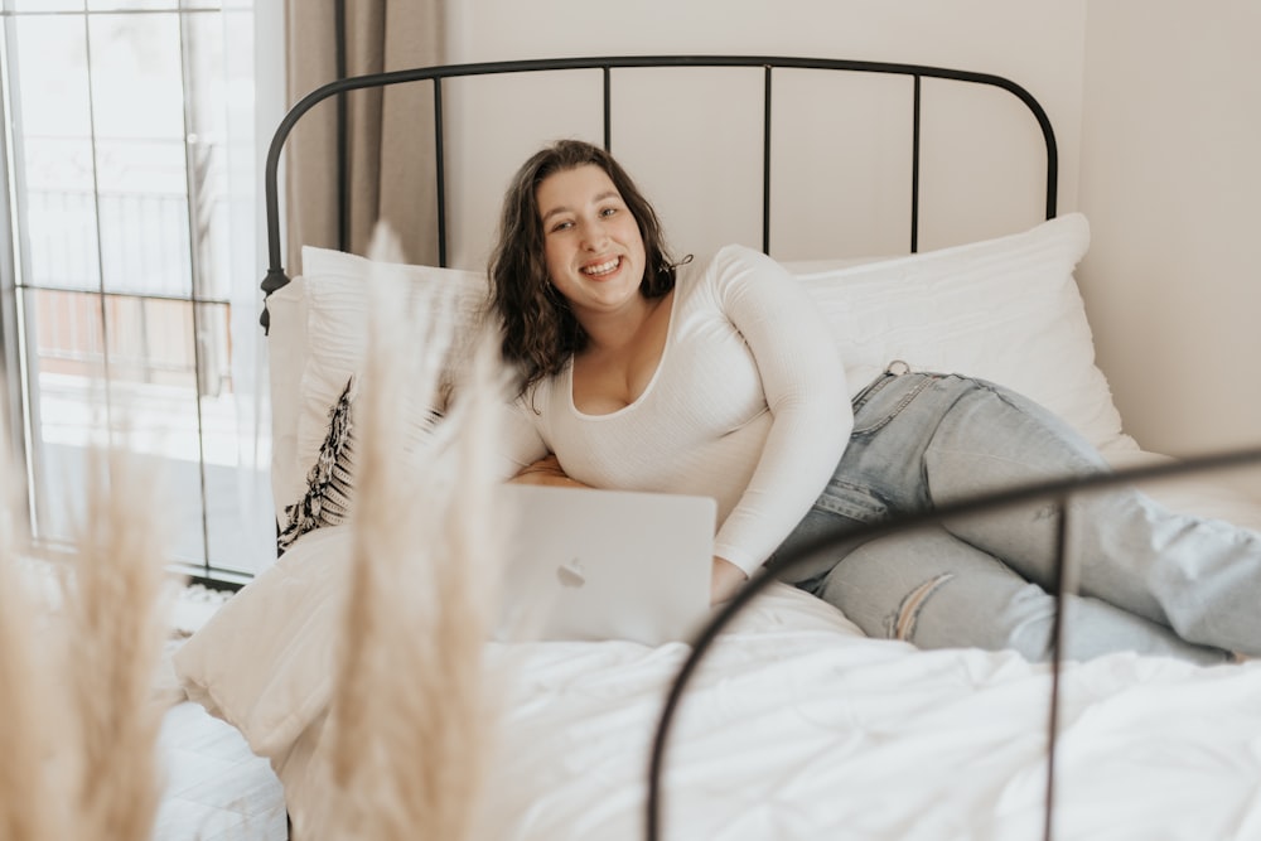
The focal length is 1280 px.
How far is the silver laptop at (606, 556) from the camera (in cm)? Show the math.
Endpoints: (506, 564), (711, 564)
Actual span ≈ 21.6 cm
Apparent span = 711 − 506 = 205 px
Distance = focal length × actual span / apparent span = 1280 × 21.6 / 205 = 134.9 cm
